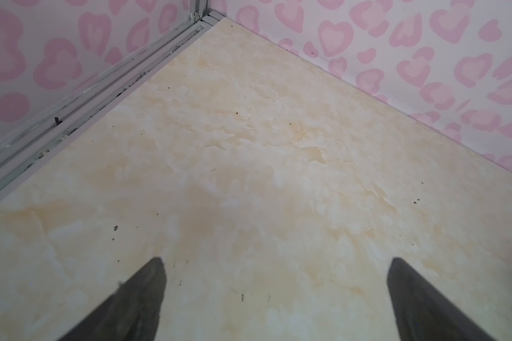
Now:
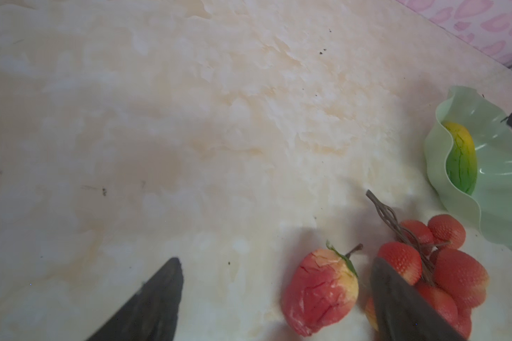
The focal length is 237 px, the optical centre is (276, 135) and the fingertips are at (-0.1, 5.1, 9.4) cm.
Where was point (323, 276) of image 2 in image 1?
out of view
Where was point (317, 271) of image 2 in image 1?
out of view
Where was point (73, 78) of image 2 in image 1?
[236, 199]
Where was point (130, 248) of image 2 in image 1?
out of view
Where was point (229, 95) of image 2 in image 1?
[337, 230]
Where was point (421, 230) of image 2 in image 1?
out of view
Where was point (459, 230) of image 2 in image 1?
out of view
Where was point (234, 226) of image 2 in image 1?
out of view
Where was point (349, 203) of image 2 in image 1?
out of view
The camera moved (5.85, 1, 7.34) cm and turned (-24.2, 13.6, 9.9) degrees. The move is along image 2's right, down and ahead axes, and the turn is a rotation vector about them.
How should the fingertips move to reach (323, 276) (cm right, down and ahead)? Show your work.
In image 1: out of view, so can't triangulate
Depth ≈ 19.2 cm
Right of the camera ≈ 3.9 cm
Down from the camera ≈ 10.7 cm
Offset = (right, down, depth) - fingertips = (3.9, 10.7, 19.2) - (-0.1, 5.1, 9.4) = (4.0, 5.6, 9.8) cm
Between the fingers? no
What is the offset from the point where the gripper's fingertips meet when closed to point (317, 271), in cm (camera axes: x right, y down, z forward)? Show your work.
In image 1: out of view, so can't triangulate
Depth ≈ 19.6 cm
Right of the camera ≈ 3.4 cm
Down from the camera ≈ 10.5 cm
Offset = (right, down, depth) - fingertips = (3.4, 10.5, 19.6) - (-0.1, 5.1, 9.4) = (3.5, 5.4, 10.2) cm
Between the fingers? no
